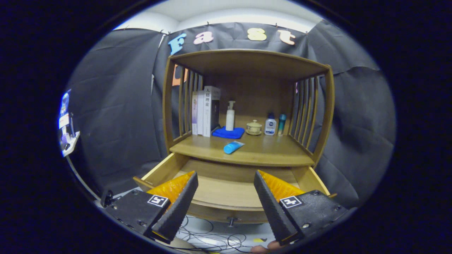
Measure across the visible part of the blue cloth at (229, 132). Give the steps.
Real size ≈ 14.2 cm
Edges: (214, 131), (243, 133)
Size in pixels = √((243 − 214)² + (133 − 131)²) = 29 px
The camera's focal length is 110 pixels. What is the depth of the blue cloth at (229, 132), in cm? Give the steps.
Distance from the camera = focal length × real size ÷ size in pixels = 110 × 14.2 ÷ 29 = 53.9 cm
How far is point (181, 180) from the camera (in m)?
0.111
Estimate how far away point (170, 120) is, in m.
0.354
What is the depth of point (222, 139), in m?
0.506
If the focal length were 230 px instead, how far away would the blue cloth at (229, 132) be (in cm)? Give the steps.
Distance from the camera = focal length × real size ÷ size in pixels = 230 × 14.2 ÷ 29 = 112.6 cm
